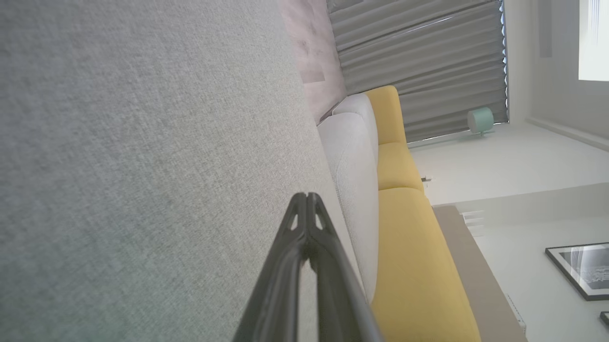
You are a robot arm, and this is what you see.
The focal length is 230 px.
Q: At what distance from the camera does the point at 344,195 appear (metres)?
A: Roughly 0.672 m
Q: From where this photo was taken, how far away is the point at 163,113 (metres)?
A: Roughly 0.128 m
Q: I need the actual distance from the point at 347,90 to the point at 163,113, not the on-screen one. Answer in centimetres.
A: Roughly 362.5 cm
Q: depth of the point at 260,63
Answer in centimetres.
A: Roughly 23.8 cm
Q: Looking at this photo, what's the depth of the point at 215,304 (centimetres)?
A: Roughly 14.0 cm
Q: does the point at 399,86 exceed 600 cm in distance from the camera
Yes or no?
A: No
